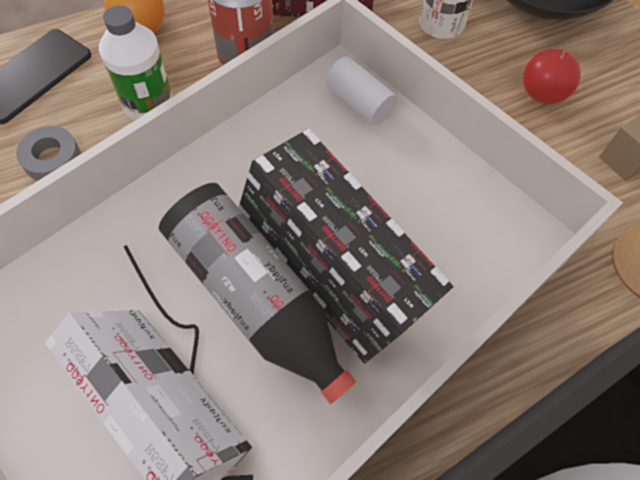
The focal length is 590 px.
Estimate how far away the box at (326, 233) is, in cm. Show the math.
Actual span ≈ 18.8 cm
Edge pixels: (257, 157), (410, 326)
Span in the image = √((410 - 257)² + (326 - 157)²) = 228 px
Depth = focal length × actual span / span in the image = 590 × 18.8 / 228 = 48.6 cm
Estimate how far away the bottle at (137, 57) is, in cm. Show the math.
Actual span ≈ 5.9 cm
Edge pixels: (107, 69), (158, 49)
Span in the image = √((158 - 107)² + (69 - 49)²) = 55 px
Depth = focal length × actual span / span in the image = 590 × 5.9 / 55 = 63.3 cm
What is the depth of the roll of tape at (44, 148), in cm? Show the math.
Actual span ≈ 6.2 cm
Edge pixels: (21, 164), (70, 133)
Span in the image = √((70 - 21)² + (164 - 133)²) = 58 px
Depth = focal length × actual span / span in the image = 590 × 6.2 / 58 = 63.1 cm
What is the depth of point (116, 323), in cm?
52.7
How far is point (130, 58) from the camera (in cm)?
62.6
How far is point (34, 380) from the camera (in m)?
0.56
